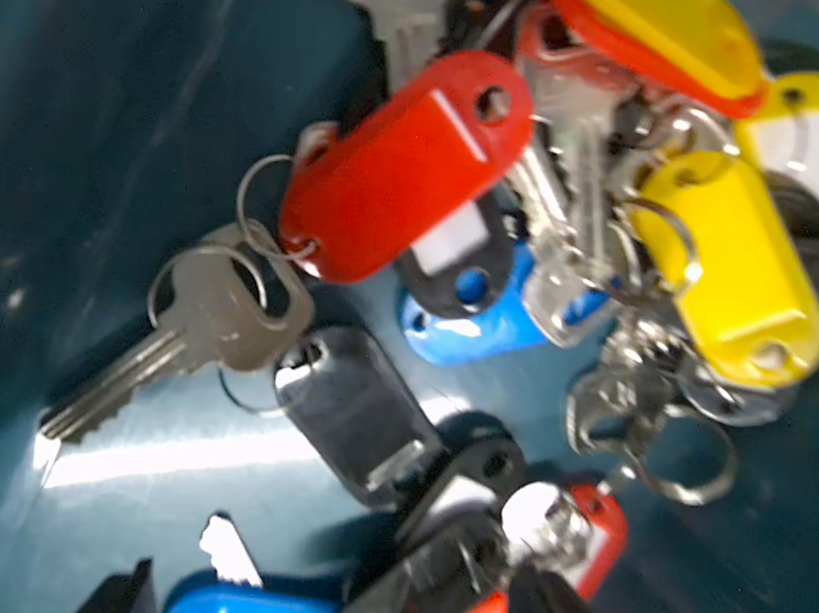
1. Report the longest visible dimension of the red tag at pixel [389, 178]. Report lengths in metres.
Roughly 0.045 m at its longest.
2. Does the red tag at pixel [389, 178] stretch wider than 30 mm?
no
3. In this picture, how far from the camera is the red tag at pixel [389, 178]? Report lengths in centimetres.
Approximately 10.3 cm.
